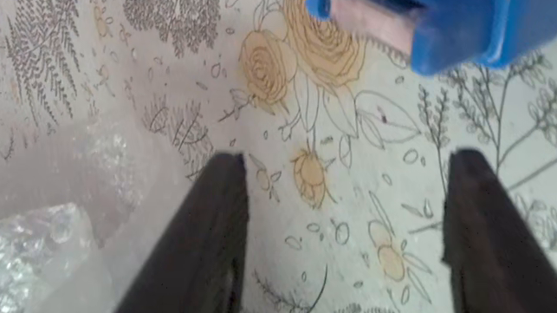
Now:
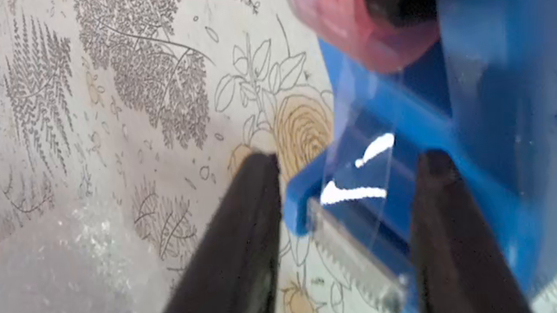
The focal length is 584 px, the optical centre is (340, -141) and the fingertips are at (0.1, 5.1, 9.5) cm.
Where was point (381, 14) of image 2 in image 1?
out of view
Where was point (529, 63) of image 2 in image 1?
out of view
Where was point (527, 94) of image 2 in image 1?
out of view
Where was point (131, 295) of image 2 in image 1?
[142, 204]
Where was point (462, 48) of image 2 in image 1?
out of view
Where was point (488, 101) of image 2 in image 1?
out of view
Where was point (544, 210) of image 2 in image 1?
out of view
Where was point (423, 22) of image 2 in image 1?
out of view
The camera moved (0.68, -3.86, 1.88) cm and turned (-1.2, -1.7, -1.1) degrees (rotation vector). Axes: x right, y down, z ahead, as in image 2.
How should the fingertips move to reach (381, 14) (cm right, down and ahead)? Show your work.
Same point in image 1: out of view, so can't triangulate
Depth ≈ 8.4 cm
Right of the camera = (x - centre x) · depth / focal length = (381 - 340) · 8.4 / 584 = 0.6 cm
Down from the camera = (y - centre y) · depth / focal length = (14 - (-141)) · 8.4 / 584 = 2.2 cm
Offset = (right, down, depth) - fingertips = (0.6, 2.2, 8.4) - (0.1, 5.1, 9.5) = (0.5, -2.9, -1.1) cm
Between the fingers? no
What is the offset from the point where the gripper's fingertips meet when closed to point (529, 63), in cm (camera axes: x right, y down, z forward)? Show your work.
Same point in image 1: out of view, so can't triangulate
Depth ≈ 8.0 cm
Right of the camera ≈ 2.6 cm
Down from the camera ≈ 2.6 cm
Offset = (right, down, depth) - fingertips = (2.6, 2.6, 8.0) - (0.1, 5.1, 9.5) = (2.5, -2.5, -1.5) cm
Between the fingers? no
